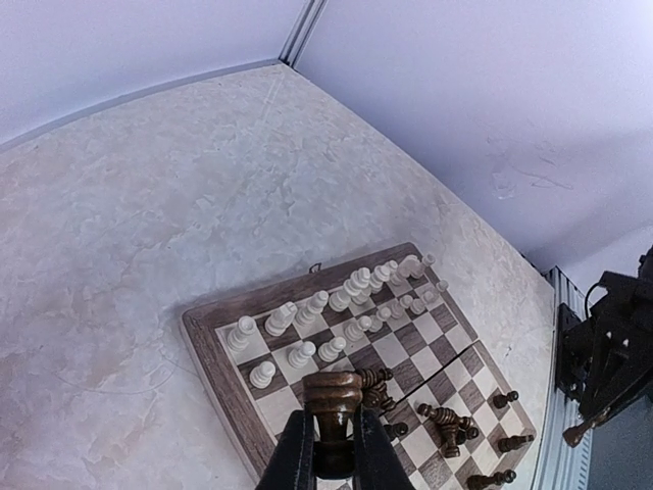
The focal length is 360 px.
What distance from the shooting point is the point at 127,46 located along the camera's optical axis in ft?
1.246

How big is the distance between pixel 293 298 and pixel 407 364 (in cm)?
12.4

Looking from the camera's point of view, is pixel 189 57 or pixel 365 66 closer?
pixel 189 57

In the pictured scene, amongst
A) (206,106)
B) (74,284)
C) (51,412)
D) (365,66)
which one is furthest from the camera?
(365,66)

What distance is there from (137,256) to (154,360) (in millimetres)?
98

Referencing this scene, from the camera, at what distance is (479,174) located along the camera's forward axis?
66.6 cm

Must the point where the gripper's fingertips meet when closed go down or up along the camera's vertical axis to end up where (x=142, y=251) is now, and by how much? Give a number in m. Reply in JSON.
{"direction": "up", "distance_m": 0.045}

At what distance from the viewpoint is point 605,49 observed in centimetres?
41.6

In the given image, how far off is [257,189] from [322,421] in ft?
1.173

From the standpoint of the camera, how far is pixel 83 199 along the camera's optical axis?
29.8 centimetres

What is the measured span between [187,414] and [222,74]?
0.545 metres

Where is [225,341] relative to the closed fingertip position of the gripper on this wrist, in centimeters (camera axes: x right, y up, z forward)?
(-7.9, -2.2, 16.8)

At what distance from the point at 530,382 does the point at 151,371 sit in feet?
1.505

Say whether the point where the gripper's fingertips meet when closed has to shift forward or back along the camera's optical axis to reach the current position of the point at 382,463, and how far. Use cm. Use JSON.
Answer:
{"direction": "back", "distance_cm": 2.9}

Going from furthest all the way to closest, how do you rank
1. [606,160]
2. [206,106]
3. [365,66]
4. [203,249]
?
[365,66] > [606,160] > [206,106] > [203,249]

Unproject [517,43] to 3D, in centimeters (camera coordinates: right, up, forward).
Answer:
(33.0, 35.1, 49.8)

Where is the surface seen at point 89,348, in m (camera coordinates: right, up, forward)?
(-0.183, -0.079, 0.228)

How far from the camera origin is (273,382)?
258 millimetres

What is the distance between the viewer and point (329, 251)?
40.3cm

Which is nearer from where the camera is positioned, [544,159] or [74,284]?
[74,284]

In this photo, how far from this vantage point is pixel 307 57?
2.368 feet

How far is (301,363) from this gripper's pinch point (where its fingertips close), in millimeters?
183

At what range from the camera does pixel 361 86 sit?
27.39 inches

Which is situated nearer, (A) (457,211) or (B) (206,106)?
(B) (206,106)

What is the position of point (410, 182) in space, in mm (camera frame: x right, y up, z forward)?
(137, 105, 582)

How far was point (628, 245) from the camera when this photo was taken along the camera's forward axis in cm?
55.7

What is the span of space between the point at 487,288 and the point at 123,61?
614 millimetres
